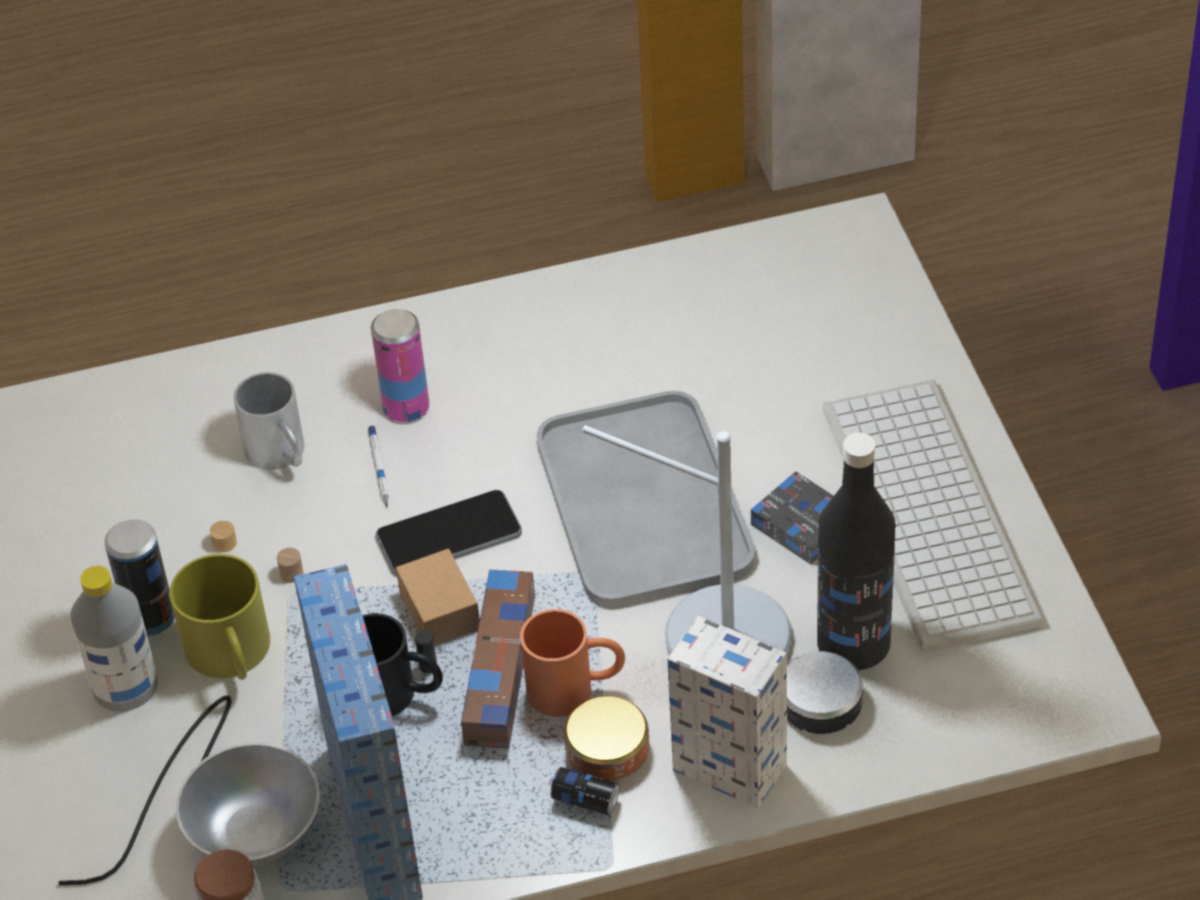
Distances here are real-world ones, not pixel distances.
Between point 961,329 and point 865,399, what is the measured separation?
1.027 m

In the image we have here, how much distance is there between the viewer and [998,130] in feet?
14.561

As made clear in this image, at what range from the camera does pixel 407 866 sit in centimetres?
271.1

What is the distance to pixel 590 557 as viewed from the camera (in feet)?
9.953

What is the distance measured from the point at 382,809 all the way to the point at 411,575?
15.60 inches

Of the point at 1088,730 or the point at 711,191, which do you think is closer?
the point at 1088,730

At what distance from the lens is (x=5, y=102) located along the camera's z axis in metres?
4.598

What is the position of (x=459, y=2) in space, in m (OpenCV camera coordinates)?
(-0.232, -0.740, 4.716)

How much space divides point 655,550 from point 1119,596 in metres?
0.995

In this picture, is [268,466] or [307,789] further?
[268,466]

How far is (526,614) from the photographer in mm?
2944

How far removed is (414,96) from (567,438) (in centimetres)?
153.5

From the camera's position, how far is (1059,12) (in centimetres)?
462.5

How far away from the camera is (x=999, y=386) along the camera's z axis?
406.9 cm

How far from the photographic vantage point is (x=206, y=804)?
111.08 inches

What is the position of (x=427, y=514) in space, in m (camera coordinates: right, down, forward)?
(-0.186, 0.070, 3.080)

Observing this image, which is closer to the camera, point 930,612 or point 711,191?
point 930,612

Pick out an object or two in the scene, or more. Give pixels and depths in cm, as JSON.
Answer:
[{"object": "can", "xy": [141, 571], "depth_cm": 291.5}, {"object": "mug", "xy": [269, 421], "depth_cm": 309.0}]
